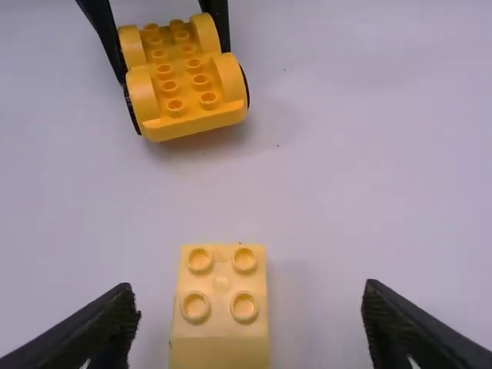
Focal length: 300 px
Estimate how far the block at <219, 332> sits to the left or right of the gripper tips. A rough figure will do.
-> left by 9 mm
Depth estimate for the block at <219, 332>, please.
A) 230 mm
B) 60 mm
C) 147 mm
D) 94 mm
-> D
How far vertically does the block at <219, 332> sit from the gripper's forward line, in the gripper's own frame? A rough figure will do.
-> down by 9 mm
